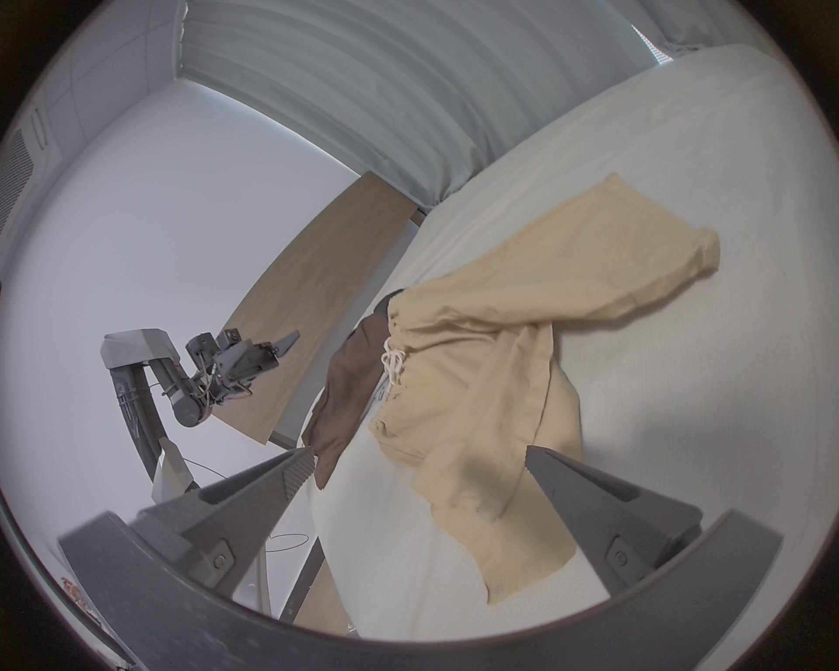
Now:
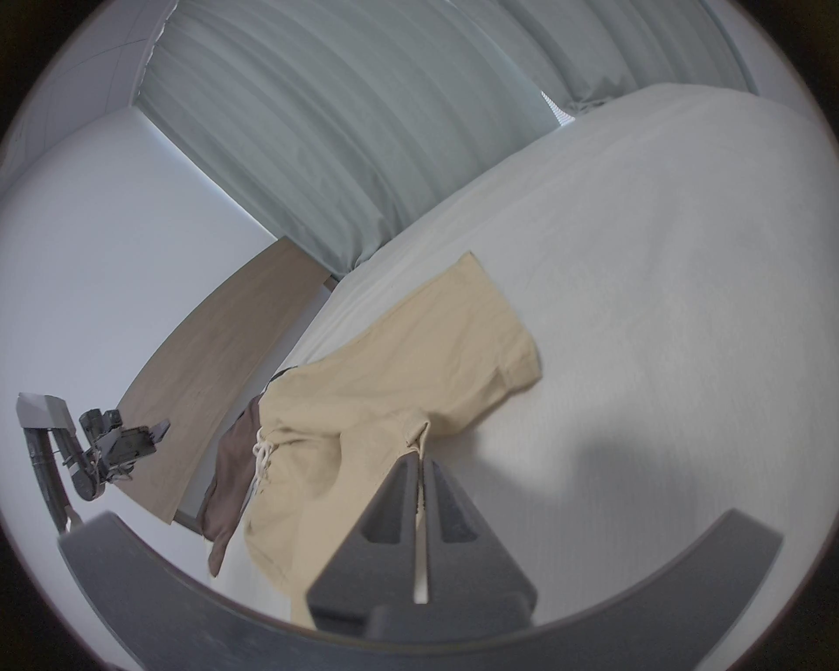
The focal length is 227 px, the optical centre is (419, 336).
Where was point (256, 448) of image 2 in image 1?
[385, 357]
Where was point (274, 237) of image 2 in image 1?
[357, 174]
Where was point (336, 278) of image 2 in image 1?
[423, 211]
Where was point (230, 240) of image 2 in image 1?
[313, 179]
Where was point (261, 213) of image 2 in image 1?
[342, 151]
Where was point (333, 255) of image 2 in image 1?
[420, 187]
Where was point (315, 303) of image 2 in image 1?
[404, 237]
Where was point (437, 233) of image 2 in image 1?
[554, 157]
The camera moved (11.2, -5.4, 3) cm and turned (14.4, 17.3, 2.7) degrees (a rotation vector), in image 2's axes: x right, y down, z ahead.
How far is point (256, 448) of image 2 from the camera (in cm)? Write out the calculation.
In image 1: (385, 357)
Lens distortion: too large to triangulate
Depth ~ 32.1 cm
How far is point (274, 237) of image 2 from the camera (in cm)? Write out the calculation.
In image 1: (357, 174)
Lens distortion: too large to triangulate
Depth ~ 122.5 cm
